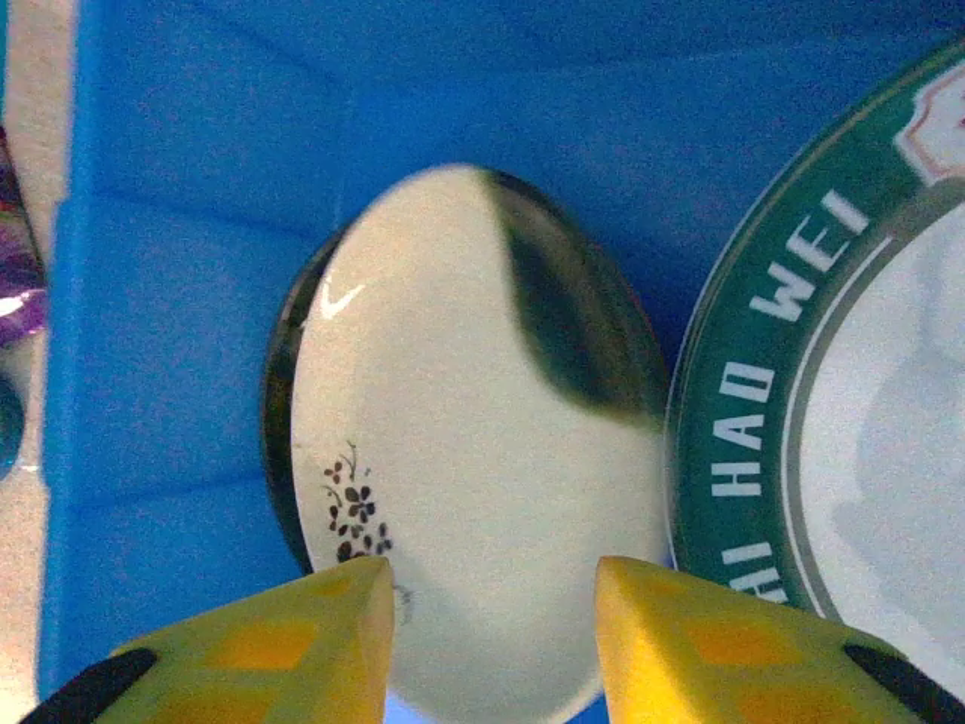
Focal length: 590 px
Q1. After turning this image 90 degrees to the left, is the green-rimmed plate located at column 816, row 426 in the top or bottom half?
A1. Top

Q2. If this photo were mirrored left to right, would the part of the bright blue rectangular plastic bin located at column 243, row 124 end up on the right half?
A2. Yes

